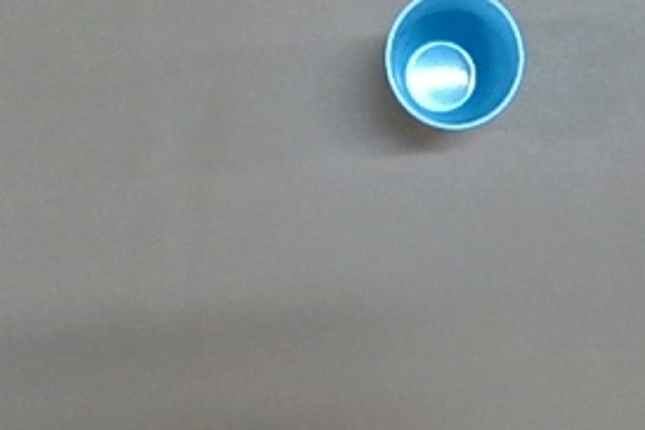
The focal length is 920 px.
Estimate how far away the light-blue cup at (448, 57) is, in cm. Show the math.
True size ≈ 8.8 cm
Endpoints: (386, 57), (523, 57)
Size in the image = 523 − 386 = 137 px
Distance from the camera = focal length × true size ÷ size in the image = 920 × 8.8 ÷ 137 = 59.1 cm
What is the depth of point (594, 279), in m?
0.645
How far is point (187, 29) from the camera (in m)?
0.618
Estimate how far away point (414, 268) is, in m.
0.643
